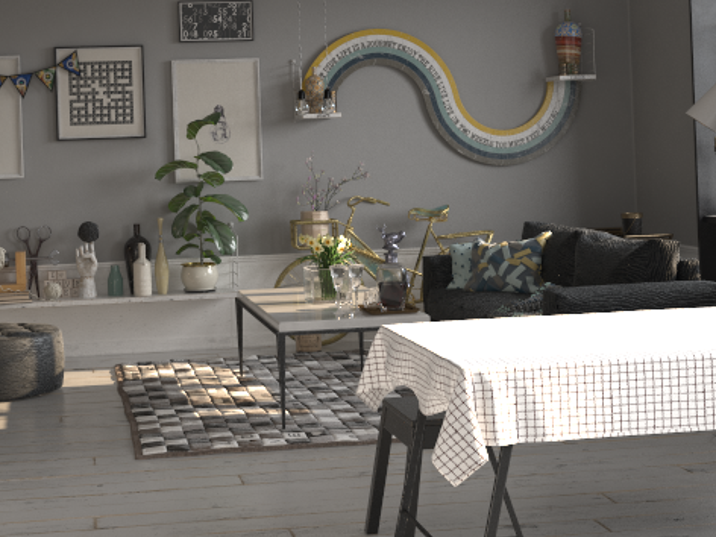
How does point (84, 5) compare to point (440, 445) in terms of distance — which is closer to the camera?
point (440, 445)

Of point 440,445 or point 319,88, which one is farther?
point 319,88

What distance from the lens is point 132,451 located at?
19.5 ft

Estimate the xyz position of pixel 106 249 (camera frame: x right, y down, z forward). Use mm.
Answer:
(-1628, -119, 8644)

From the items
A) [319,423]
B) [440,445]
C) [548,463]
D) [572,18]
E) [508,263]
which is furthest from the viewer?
[572,18]

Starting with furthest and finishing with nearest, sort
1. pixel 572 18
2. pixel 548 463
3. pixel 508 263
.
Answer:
pixel 572 18
pixel 508 263
pixel 548 463

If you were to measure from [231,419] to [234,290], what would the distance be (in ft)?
7.49

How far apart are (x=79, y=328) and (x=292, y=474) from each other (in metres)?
3.54

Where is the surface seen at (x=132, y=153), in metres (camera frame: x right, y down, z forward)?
(-1.46, -0.74, 8.63)

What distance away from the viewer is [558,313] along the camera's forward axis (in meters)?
6.47

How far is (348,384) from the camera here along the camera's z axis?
7.36 metres

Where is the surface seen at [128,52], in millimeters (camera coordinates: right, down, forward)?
(-1488, -1397, 8541)

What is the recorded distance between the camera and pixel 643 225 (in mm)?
9329

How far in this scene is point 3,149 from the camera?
8.43 metres

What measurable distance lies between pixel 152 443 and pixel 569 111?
4.42 meters

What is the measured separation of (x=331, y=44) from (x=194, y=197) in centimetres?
136

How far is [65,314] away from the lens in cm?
863

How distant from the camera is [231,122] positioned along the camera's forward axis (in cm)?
874

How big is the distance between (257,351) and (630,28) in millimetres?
3386

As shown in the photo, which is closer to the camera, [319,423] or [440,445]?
[440,445]

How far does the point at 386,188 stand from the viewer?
903 cm

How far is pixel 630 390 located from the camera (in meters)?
3.32

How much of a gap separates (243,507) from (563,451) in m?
1.52
